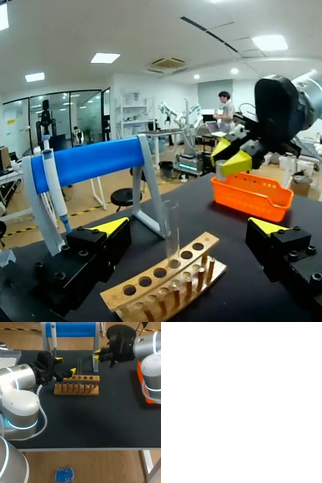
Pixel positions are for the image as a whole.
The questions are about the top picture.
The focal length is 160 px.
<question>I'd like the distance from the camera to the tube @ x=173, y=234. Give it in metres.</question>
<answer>It's 0.206 m away.</answer>
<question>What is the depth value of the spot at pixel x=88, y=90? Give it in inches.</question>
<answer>Somewhere near 199.0 in.</answer>
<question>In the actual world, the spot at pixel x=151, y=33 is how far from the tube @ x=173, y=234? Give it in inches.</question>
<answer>Roughly 122.0 in.</answer>
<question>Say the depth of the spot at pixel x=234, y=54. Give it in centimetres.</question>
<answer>It's about 281.5 cm away.</answer>
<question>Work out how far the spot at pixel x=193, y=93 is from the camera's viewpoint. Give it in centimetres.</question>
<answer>626.9 cm from the camera.</answer>
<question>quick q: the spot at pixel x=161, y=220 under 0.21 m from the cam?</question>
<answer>no</answer>
